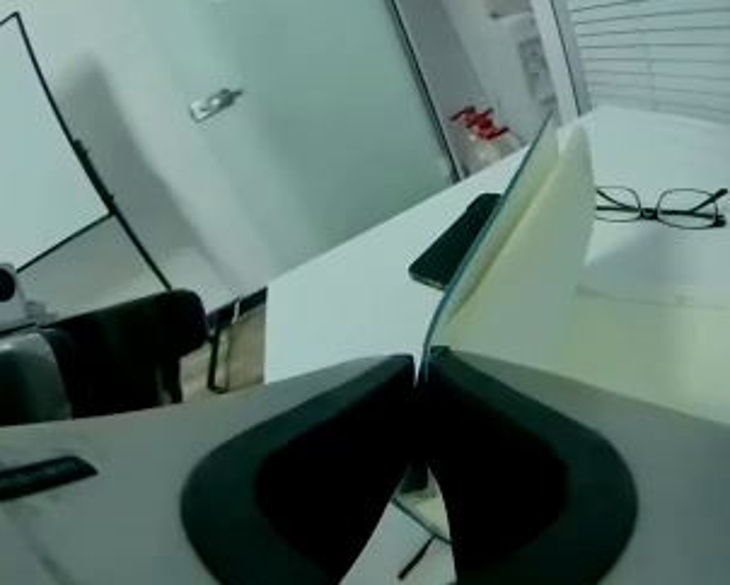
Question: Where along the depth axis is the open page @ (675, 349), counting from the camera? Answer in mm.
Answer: Roughly 191 millimetres from the viewpoint.

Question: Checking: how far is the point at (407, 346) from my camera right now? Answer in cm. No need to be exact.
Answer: Maybe 31 centimetres.

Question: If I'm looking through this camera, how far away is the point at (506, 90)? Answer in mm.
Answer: About 1517 millimetres.

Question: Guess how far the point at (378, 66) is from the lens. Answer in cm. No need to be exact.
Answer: Roughly 124 centimetres from the viewpoint.

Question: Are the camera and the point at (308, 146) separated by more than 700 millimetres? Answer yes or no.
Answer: Yes

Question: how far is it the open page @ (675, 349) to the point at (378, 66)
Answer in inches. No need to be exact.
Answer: I get 55 inches.

